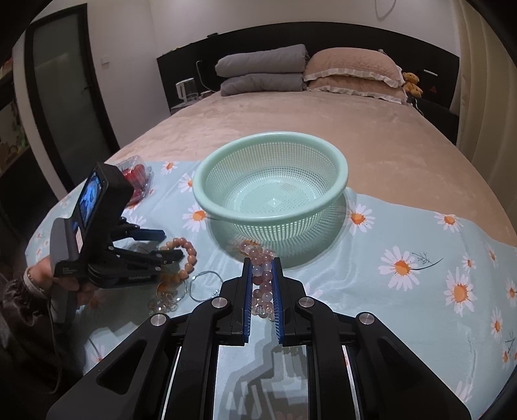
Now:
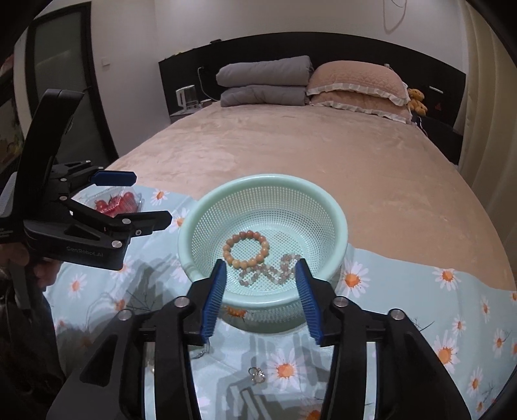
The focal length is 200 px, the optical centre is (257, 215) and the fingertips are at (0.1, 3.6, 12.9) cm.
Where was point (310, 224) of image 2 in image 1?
[313, 176]
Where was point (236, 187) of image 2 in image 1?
[243, 144]
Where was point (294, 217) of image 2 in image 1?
[298, 171]
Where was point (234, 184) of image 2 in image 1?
[241, 141]
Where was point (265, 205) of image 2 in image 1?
[270, 162]
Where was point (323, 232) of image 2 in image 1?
[326, 181]
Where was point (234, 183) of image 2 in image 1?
[241, 141]
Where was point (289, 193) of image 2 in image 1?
[292, 147]
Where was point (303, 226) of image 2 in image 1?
[307, 177]
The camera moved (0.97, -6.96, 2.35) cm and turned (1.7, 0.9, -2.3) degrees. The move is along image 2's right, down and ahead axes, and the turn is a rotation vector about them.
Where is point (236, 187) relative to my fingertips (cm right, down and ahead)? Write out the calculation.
In image 1: (243, 144)
Lens distortion: too large to triangulate
Depth ≈ 30.8 cm
Right of the camera ≈ -3.4 cm
Down from the camera ≈ -4.3 cm
From the fingertips = (right, down, depth) − fingertips = (-3.4, -4.3, 30.8) − (0.1, 3.6, 12.9) = (-3.5, -7.9, 17.9) cm
Between the fingers? no
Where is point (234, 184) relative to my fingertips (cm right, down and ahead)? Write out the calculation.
In image 1: (241, 141)
Lens distortion: too large to triangulate
Depth ≈ 30.6 cm
Right of the camera = (x − centre x) × depth / focal length = (234 − 257) × 30.6 / 200 = -3.5 cm
Down from the camera = (y − centre y) × depth / focal length = (184 − 215) × 30.6 / 200 = -4.7 cm
From the fingertips = (right, down, depth) − fingertips = (-3.5, -4.7, 30.6) − (0.1, 3.6, 12.9) = (-3.6, -8.3, 17.7) cm
Between the fingers? no
